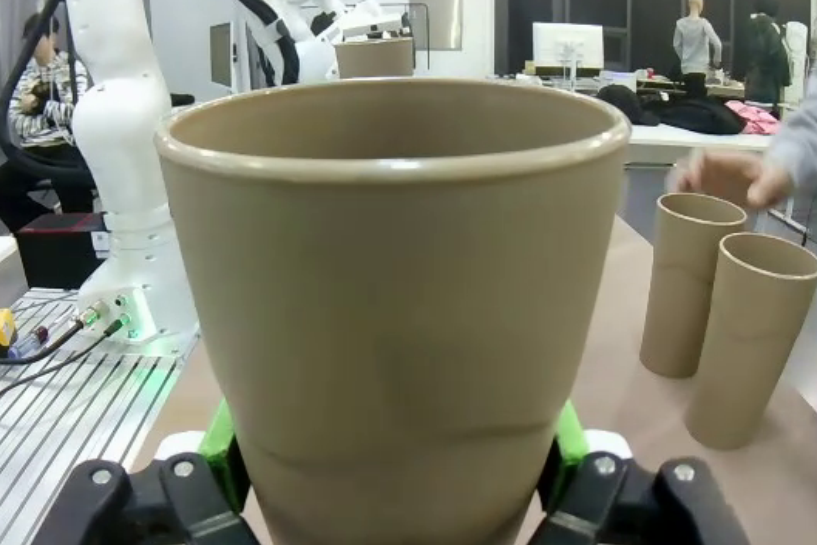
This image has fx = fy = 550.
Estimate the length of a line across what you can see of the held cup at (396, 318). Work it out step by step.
Real span ≈ 6.1 cm
Edges: (203, 331), (593, 306)
Apparent span = sqrt((593 - 203)^2 + (331 - 306)^2) = 391 px
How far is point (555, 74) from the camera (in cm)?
521.6
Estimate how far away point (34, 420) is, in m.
0.626
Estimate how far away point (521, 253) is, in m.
0.066
